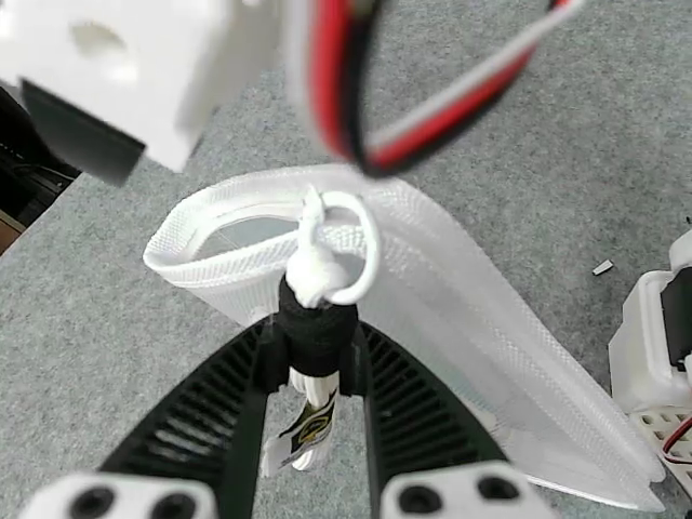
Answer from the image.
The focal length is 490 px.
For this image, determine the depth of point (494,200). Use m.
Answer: 0.370 meters
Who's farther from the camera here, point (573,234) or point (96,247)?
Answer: point (96,247)
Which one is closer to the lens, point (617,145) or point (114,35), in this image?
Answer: point (114,35)
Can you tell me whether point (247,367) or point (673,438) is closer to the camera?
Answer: point (247,367)
